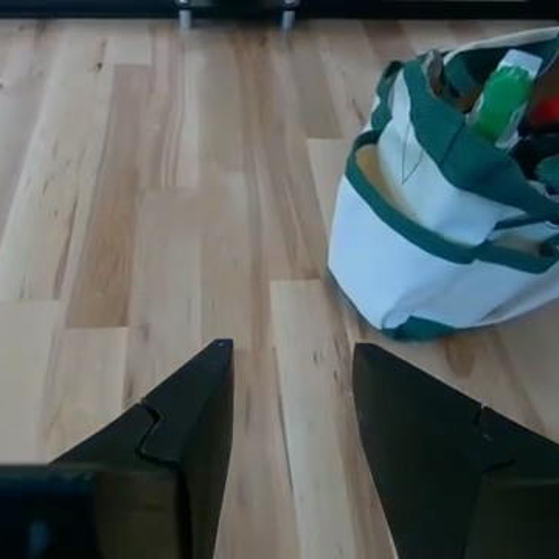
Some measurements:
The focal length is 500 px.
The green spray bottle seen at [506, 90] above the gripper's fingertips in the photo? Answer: Yes
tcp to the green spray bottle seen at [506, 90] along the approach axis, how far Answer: 11.2 cm
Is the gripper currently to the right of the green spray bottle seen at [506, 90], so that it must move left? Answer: No
